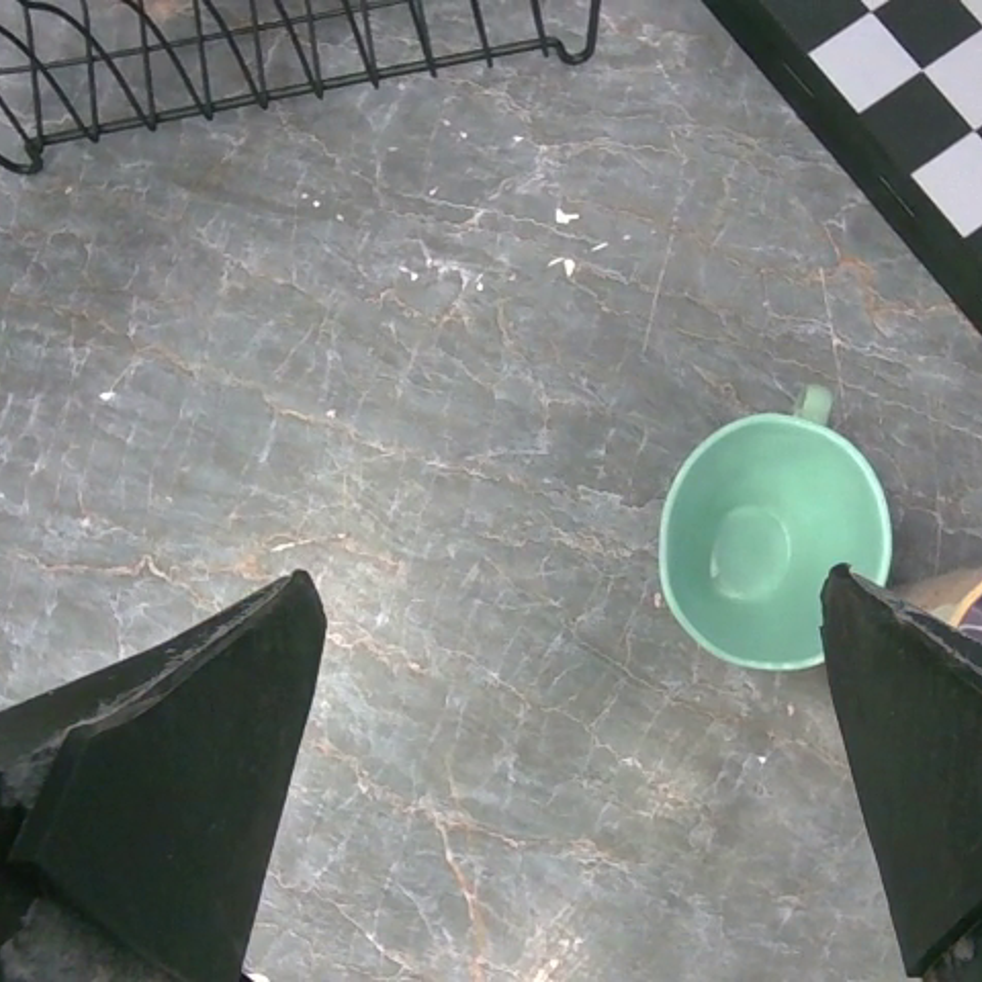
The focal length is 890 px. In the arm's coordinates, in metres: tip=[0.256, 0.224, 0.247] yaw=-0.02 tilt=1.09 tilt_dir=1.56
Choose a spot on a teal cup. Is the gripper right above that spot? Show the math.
Teal cup: at (772, 512)
Going straight down, the gripper lands at: (585, 643)
Offset right in the picture: about 0.081 m
Offset up in the picture: about 0.056 m
Picture right, in the arm's axes = (cos(yaw), sin(yaw)) = (cos(-0.02), sin(-0.02)) = (1.000, -0.020)
Picture up, in the arm's axes = (-sin(yaw), cos(yaw)) = (0.020, 1.000)
Move = offset right * picture right + offset up * picture up = 0.081 * (1.000, -0.020) + 0.056 * (0.020, 1.000) = (0.082, 0.054) m
New position = tip + move = (0.256, 0.224) + (0.082, 0.054) = (0.338, 0.278) m
Distance to move = sqrt(0.082^2 + 0.054^2) = 0.098 m
Lined up (within 0.02 m)? 0.098 >= 0.02, so no
